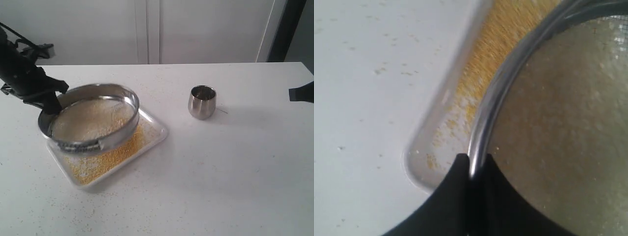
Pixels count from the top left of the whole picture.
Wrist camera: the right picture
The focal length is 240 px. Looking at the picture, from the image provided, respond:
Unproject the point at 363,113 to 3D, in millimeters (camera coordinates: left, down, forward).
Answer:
(89, 5, 200)

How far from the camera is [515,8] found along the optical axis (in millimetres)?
222

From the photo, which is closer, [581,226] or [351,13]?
[581,226]

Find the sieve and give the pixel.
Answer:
[496, 96]

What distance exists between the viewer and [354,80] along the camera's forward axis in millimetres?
197

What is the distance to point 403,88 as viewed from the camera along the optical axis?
0.207 meters

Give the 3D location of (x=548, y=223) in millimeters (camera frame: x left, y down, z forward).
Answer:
(-20, 30, 64)

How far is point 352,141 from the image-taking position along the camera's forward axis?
0.200 m

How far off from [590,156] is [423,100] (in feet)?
0.448

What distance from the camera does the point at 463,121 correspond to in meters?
0.220

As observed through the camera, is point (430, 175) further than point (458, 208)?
Yes

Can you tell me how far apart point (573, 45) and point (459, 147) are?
0.127 meters

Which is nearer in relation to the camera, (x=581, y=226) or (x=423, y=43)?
(x=581, y=226)

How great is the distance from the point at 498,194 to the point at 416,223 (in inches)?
1.13

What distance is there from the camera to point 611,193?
0.161m

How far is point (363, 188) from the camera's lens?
0.671 ft

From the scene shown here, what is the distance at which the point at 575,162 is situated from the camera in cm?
15.7

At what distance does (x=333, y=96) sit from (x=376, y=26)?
0.066m
